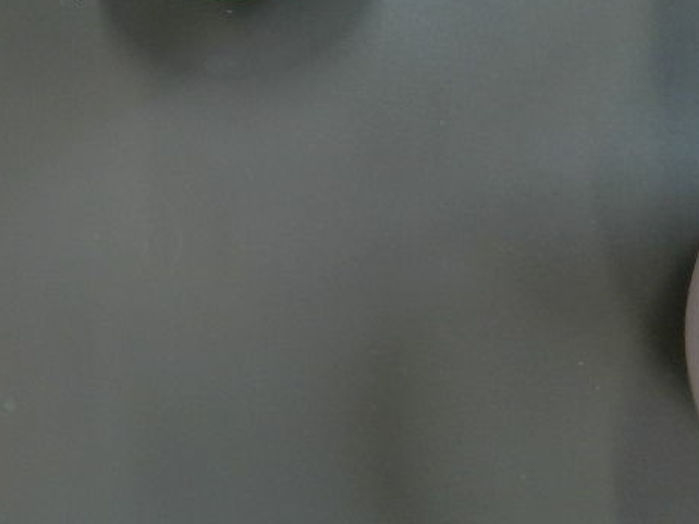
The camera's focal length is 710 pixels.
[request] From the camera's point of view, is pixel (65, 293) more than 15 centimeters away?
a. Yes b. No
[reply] a. Yes
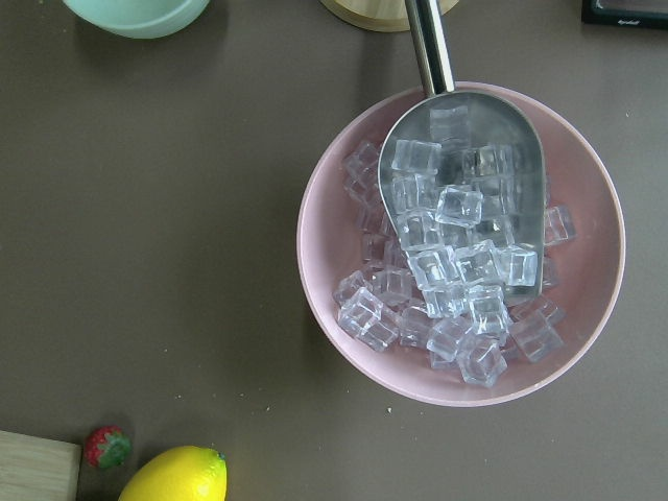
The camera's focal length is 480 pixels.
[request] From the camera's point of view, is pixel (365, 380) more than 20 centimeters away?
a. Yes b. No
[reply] a. Yes
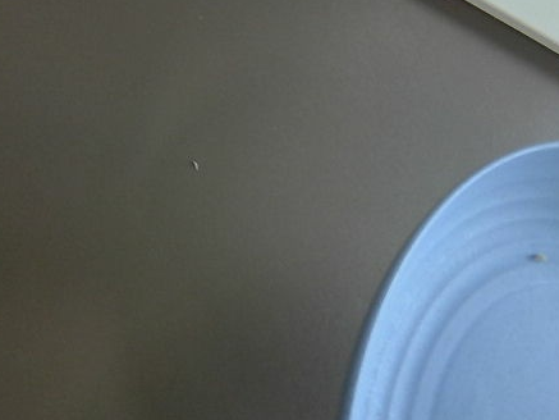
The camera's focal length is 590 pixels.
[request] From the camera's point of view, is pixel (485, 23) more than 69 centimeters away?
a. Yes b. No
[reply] b. No
